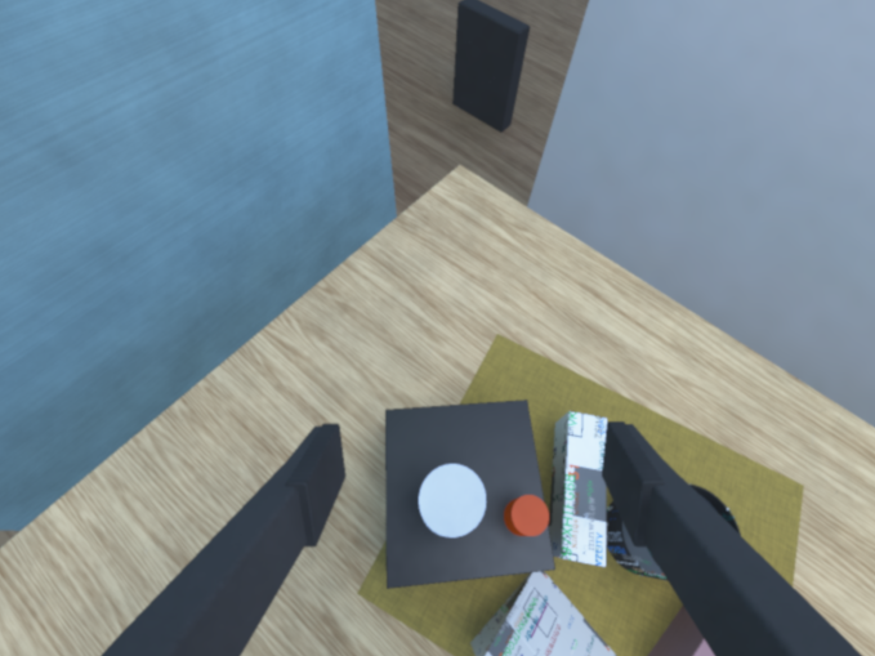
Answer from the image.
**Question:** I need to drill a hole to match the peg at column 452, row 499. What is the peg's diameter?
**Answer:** ~4 centimeters.

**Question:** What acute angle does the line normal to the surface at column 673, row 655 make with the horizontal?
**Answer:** ~0°.

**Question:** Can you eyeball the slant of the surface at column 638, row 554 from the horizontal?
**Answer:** ~90°.

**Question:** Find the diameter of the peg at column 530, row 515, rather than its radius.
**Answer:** ~2 centimeters.

